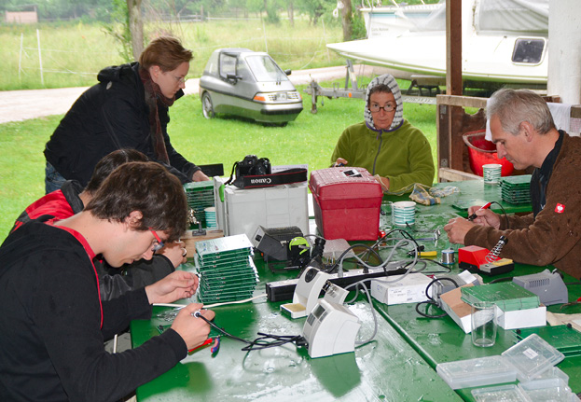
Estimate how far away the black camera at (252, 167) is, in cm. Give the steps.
Opposite edges: (234, 167), (271, 164)
Actual span: about 15.0 cm
Span in pixels = sqrt((271 - 234)^2 + (167 - 164)^2) = 37 px
Focal length: about 600 px
Distance = focal length * actual span / span in pixels = 600 * 15.0 / 37 = 243.2 cm
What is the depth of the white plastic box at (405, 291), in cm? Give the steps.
Opposite edges: (370, 286), (432, 280)
Actual span: about 19.7 cm
Span in pixels = sqrt((432 - 370)^2 + (286 - 280)^2) = 62 px
Distance = focal length * actual span / span in pixels = 600 * 19.7 / 62 = 190.6 cm
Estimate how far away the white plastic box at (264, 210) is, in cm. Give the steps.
Opposite edges: (222, 213), (308, 209)
Actual span: about 35.0 cm
Span in pixels = sqrt((308 - 222)^2 + (213 - 209)^2) = 86 px
Distance = focal length * actual span / span in pixels = 600 * 35.0 / 86 = 244.2 cm
